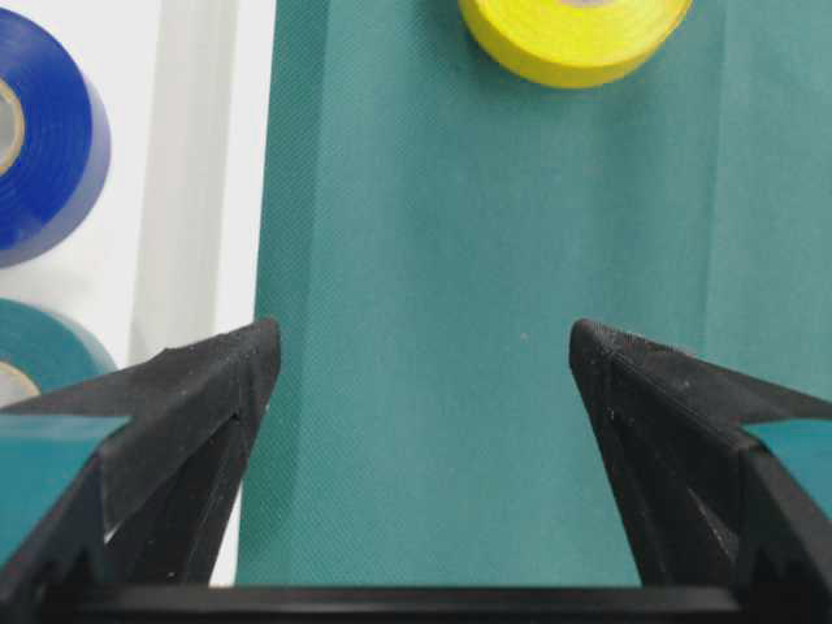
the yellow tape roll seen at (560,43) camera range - 25 centimeters
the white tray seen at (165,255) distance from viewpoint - 25 centimeters
